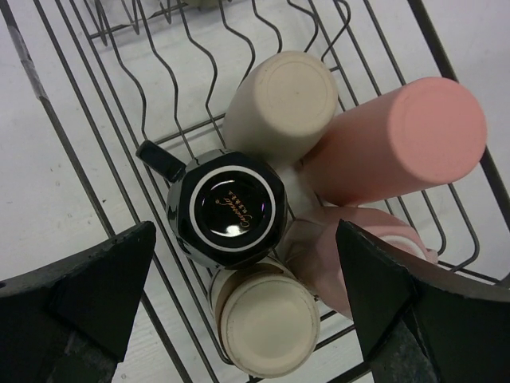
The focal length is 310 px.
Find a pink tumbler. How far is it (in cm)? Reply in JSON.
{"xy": [415, 139], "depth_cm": 16.6}
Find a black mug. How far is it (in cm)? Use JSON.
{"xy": [227, 199], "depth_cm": 16.6}
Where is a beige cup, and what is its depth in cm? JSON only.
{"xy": [282, 108], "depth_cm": 18.2}
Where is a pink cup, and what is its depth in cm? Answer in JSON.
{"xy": [311, 250], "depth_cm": 21.8}
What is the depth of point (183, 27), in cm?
30.4
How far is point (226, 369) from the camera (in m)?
0.295
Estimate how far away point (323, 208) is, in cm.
27.2
